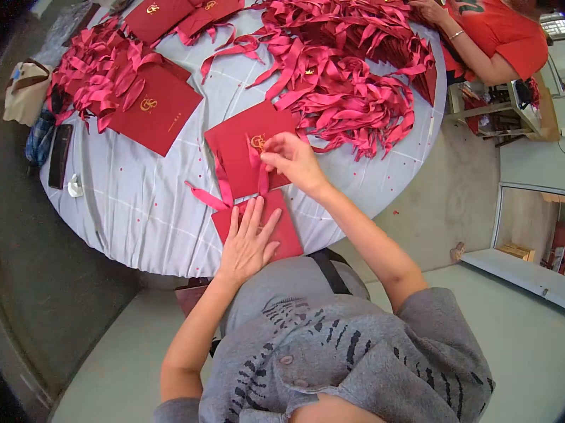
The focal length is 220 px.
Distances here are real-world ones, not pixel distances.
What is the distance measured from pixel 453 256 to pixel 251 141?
82.77 inches

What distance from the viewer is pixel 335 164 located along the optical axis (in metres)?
0.422

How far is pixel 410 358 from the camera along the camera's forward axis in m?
0.152

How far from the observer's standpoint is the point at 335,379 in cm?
14.7

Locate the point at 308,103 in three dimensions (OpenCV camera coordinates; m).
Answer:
(0.047, -0.204, 0.373)

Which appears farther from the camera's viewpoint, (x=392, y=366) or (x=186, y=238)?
(x=186, y=238)

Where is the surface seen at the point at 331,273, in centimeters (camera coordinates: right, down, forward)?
(8.5, 10.8, 36.3)

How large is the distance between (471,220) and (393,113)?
1853 millimetres

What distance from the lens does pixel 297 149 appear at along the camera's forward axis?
0.323 meters

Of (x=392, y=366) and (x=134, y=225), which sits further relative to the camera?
(x=134, y=225)

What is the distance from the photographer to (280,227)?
16.55 inches

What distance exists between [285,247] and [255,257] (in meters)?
0.067

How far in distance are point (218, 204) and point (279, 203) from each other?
0.116 metres

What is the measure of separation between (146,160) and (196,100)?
154 millimetres

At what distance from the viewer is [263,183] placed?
1.290 ft

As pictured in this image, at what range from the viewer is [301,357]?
0.176 m

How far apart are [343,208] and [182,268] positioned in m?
0.335

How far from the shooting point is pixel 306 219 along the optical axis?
0.432 m

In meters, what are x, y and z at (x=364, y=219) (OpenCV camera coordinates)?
(0.125, 0.012, 0.318)

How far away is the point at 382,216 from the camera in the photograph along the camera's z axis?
1338mm

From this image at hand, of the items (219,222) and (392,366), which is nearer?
(392,366)
